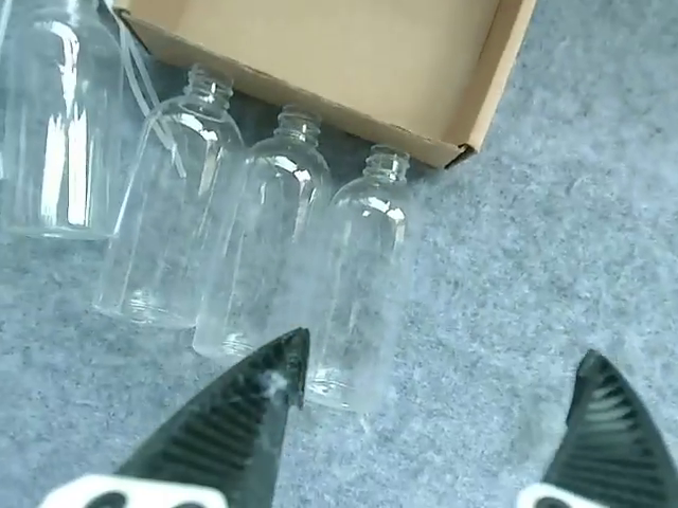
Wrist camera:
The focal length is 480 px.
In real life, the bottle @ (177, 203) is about 4.5in long.
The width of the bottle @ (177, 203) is 1.8in.
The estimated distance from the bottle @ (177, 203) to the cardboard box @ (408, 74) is 4.9in.
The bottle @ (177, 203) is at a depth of 8.7in.
